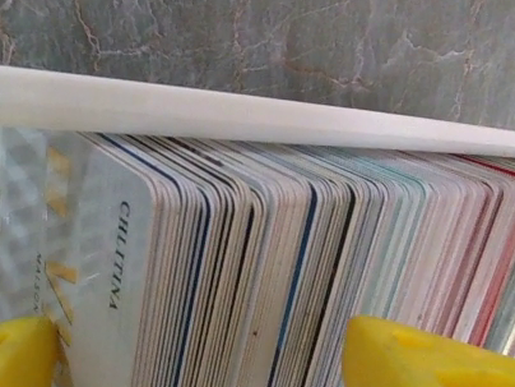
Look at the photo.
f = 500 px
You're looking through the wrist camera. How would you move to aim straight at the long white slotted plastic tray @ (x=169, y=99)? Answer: 0.5 centimeters left, 4.6 centimeters up
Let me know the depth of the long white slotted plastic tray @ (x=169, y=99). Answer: 7.9 centimeters
